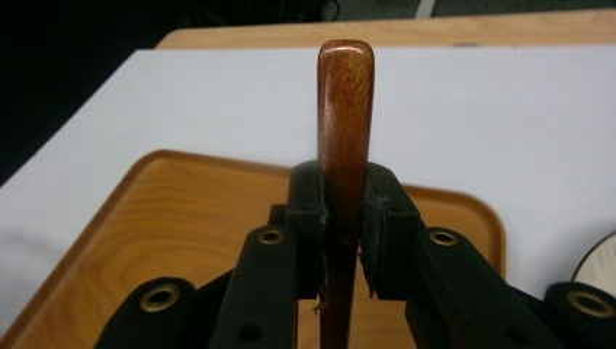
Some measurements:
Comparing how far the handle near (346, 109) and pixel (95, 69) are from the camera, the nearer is the handle near (346, 109).
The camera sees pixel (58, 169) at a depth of 42.0 centimeters.
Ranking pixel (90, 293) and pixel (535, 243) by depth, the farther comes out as pixel (90, 293).
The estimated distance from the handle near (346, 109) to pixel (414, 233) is 3.4 centimeters.
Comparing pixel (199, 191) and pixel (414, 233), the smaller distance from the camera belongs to pixel (414, 233).
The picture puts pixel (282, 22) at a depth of 160.8 centimeters.
